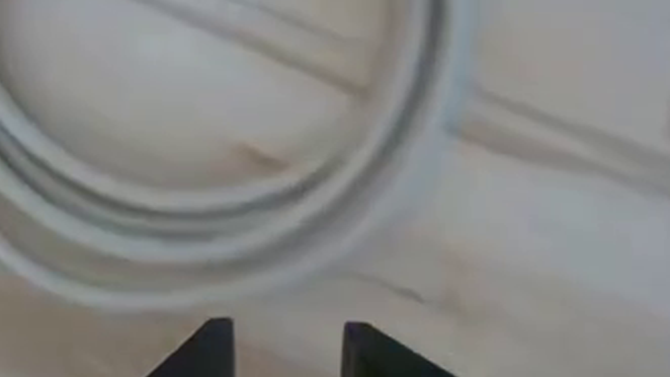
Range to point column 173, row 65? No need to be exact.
~18 cm
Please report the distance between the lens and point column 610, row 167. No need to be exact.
~20 cm
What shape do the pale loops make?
Round, like nested rings
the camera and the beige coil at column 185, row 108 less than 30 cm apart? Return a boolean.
True
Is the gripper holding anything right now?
No, there is nothing visible between its two dark fingers.
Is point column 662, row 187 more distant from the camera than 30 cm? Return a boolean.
False
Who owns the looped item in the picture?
Can't tell from the photo
